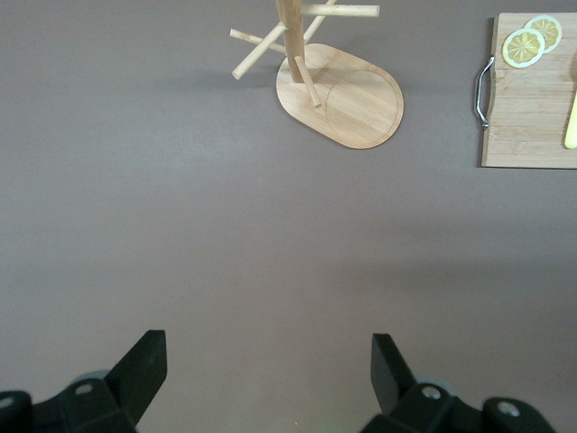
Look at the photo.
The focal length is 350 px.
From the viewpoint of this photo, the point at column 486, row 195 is 23 inches away.
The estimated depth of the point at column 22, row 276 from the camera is 26 inches.
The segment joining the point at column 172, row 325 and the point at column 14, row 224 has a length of 14 inches.
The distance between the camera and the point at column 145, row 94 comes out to 24 inches.
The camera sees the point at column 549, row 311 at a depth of 24 inches.
